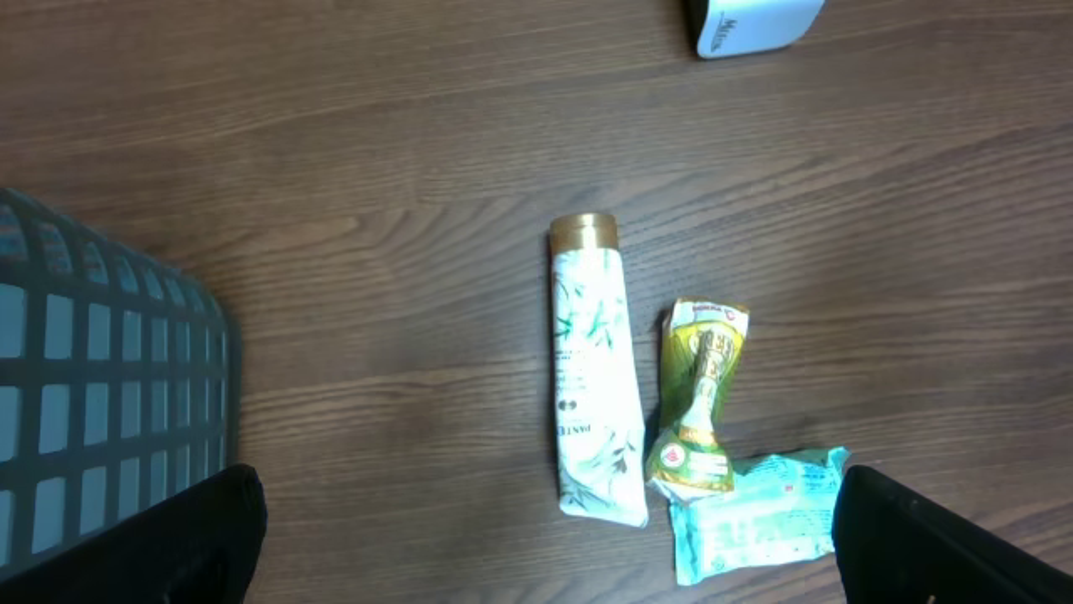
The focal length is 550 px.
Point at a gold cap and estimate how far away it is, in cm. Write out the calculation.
Location: (582, 232)
Edge pixels: (551, 235), (616, 230)
Span in pixels = √((616 - 551)² + (235 - 230)²) = 65 px
Actual span ≈ 4.6 cm
Depth = focal length · actual span / span in pixels = 550 · 4.6 / 65 = 38.9 cm
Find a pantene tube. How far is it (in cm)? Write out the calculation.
Location: (597, 401)
Edge pixels: (591, 213), (603, 518)
Span in pixels = √((603 - 591)² + (518 - 213)²) = 305 px
Actual span ≈ 20.4 cm
Depth = focal length · actual span / span in pixels = 550 · 20.4 / 305 = 36.8 cm
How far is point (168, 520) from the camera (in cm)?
7.5
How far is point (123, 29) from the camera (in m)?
0.43
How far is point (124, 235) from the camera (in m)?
0.41
